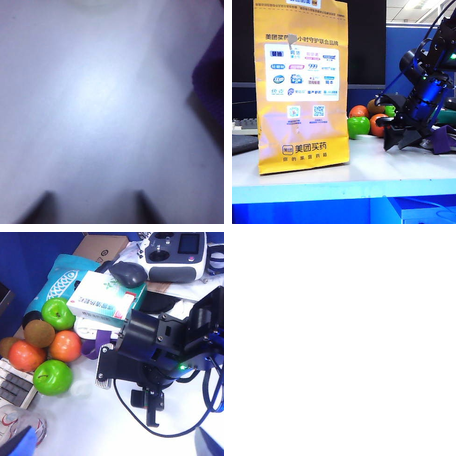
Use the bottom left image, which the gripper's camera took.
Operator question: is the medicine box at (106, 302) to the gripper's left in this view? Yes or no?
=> yes
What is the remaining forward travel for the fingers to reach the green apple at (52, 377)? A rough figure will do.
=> 30 cm from the fingertips.
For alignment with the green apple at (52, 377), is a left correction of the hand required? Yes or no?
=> yes
